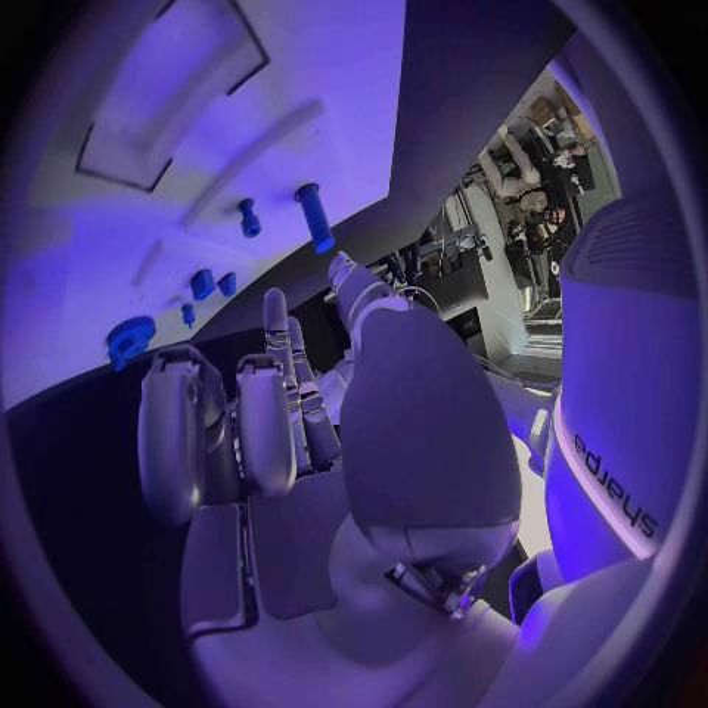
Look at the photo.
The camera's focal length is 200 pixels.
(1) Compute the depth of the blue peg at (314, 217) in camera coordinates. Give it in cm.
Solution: 13.3 centimetres
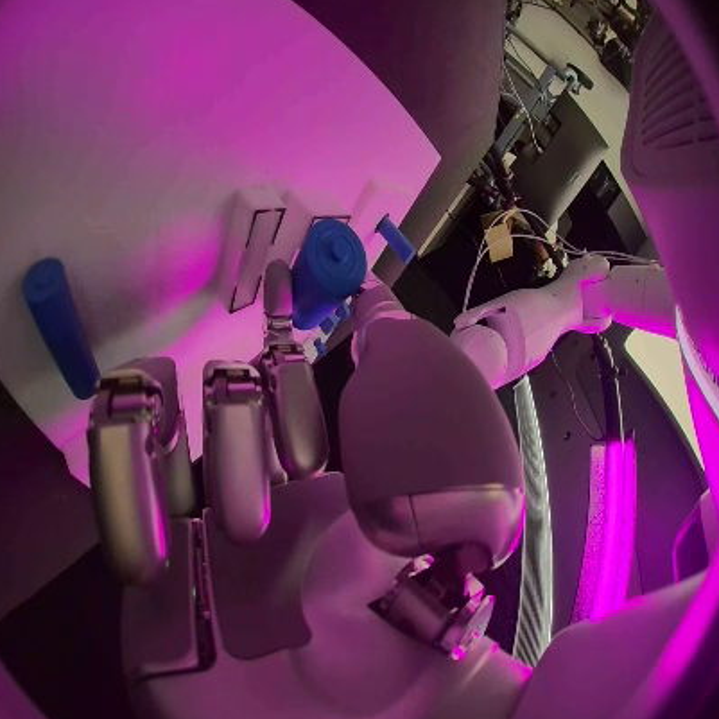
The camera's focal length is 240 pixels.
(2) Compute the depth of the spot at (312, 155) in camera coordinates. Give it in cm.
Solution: 10.2 centimetres
